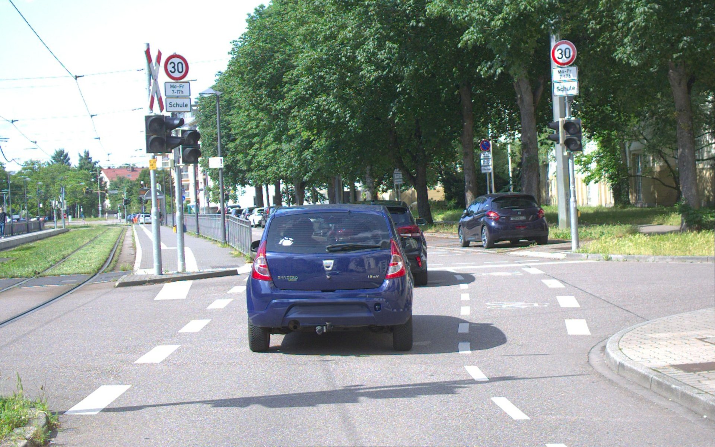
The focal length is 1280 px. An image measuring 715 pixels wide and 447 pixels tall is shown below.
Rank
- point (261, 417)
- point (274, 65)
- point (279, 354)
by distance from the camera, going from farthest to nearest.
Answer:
point (274, 65), point (279, 354), point (261, 417)

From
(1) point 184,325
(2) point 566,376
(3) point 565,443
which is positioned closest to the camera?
(3) point 565,443

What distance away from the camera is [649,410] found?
31.2ft

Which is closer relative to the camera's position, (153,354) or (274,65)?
(153,354)

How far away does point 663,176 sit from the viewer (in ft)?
221

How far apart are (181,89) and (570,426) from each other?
20.1 metres

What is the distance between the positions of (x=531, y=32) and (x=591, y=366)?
62.0ft

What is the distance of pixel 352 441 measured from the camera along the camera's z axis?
8375mm

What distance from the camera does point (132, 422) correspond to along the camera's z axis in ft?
29.8

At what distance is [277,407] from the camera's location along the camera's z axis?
9.80 meters

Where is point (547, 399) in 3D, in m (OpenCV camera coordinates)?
(1.50, 1.40, 9.97)

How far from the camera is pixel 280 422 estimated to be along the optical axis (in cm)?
906

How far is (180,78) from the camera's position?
27845 millimetres

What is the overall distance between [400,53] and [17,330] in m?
28.2

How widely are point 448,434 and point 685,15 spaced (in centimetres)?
2052

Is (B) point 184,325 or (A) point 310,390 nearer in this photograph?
(A) point 310,390

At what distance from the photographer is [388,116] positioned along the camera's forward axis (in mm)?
56906

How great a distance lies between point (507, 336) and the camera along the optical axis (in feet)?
47.7

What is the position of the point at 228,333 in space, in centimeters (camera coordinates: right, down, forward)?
(-151, 136, 1518)

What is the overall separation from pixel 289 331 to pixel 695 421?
5.18m

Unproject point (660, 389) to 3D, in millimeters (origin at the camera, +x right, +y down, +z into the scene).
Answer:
(2474, 1371, 10336)

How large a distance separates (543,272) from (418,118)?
2939cm

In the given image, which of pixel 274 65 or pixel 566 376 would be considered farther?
pixel 274 65
